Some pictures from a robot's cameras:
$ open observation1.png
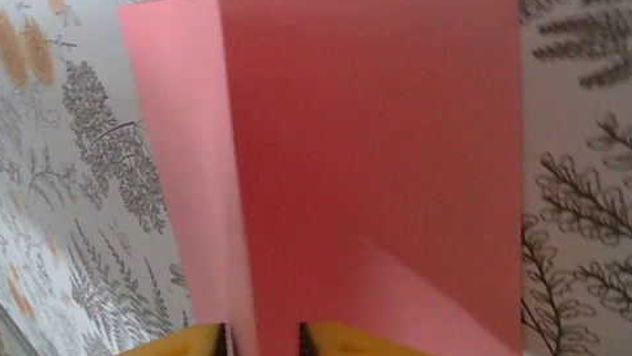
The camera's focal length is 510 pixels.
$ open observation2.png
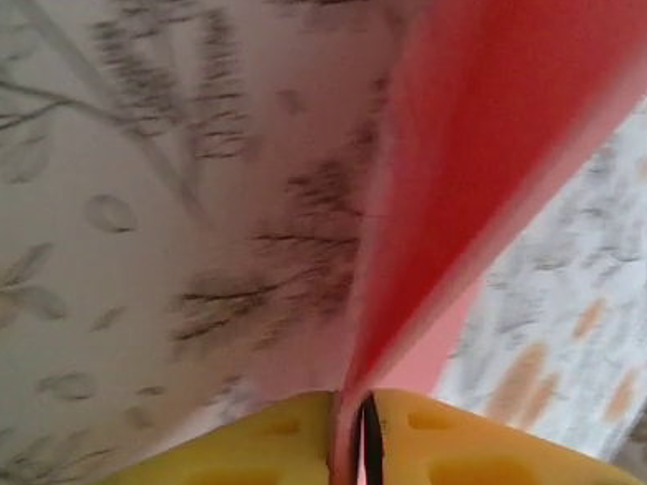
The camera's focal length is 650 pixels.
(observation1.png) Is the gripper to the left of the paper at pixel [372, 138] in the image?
Yes
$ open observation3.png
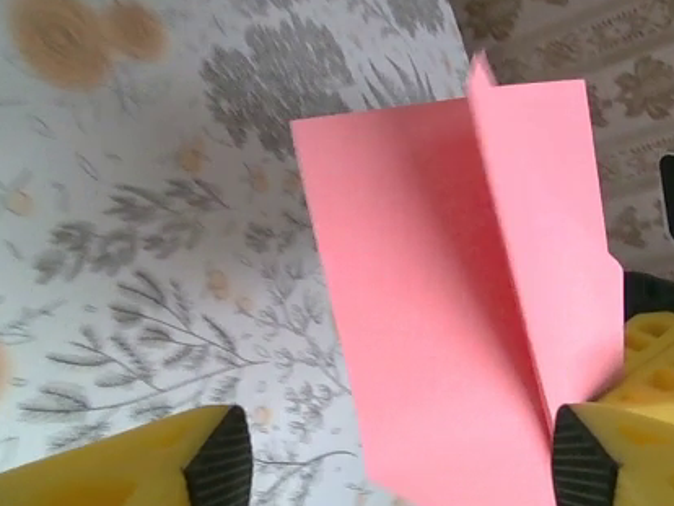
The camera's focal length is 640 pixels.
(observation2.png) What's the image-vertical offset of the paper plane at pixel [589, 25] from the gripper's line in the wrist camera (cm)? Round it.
Go 5 centimetres up.
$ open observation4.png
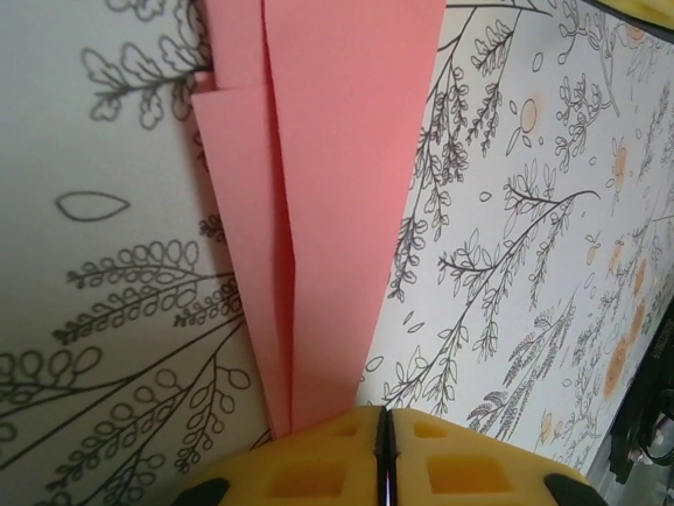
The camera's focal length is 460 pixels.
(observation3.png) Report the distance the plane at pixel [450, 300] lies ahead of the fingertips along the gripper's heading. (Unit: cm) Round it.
That'd be 7 centimetres.
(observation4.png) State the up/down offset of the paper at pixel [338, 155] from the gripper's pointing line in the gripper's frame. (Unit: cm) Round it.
Roughly 6 centimetres up.
